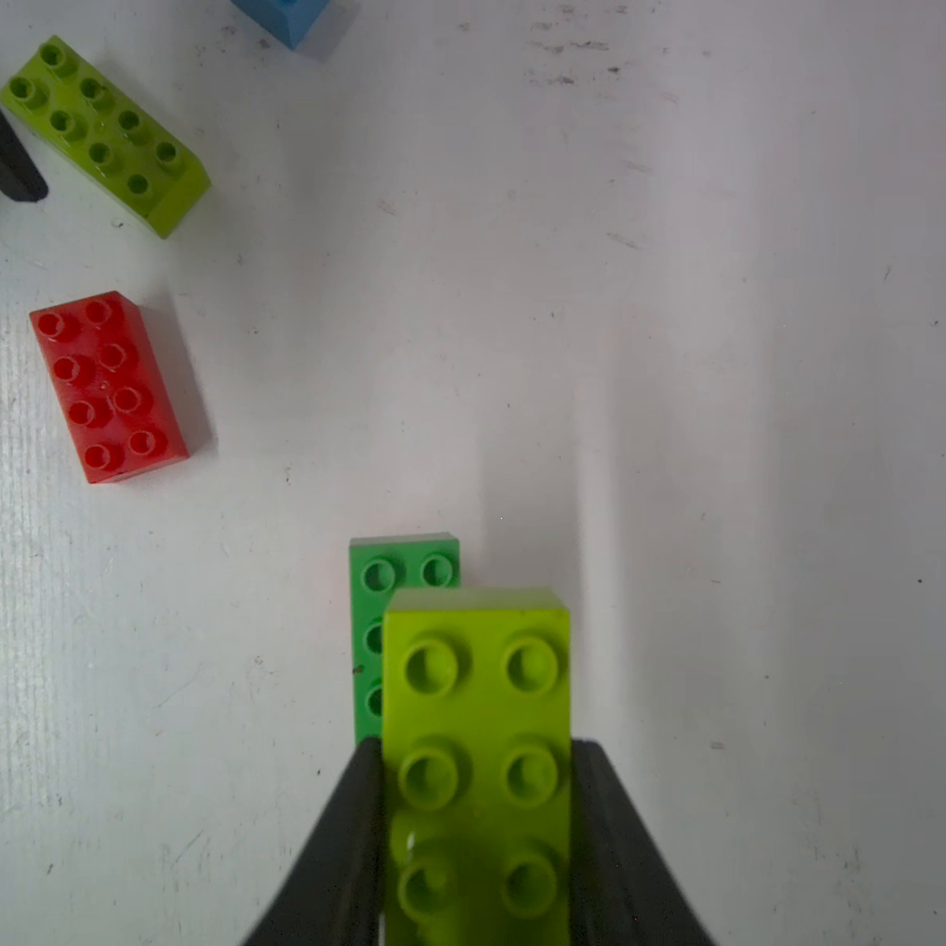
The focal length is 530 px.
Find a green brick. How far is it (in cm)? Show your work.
Location: (68, 103)
Edges: (80, 167), (135, 103)
Size in pixels = sqrt((135 - 80)^2 + (167 - 103)^2) = 84 px
Actual size ≈ 3.1 cm
Distance = focal length * actual size / size in pixels = 530 * 3.1 / 84 = 19.6 cm
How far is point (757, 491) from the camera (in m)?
0.293
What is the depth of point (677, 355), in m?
0.283
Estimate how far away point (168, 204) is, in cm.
21.4
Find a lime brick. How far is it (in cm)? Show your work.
Location: (478, 645)
Edges: (384, 767), (569, 767)
Size in pixels = 569 - 384 = 185 px
Actual size ≈ 3.0 cm
Distance = focal length * actual size / size in pixels = 530 * 3.0 / 185 = 8.6 cm
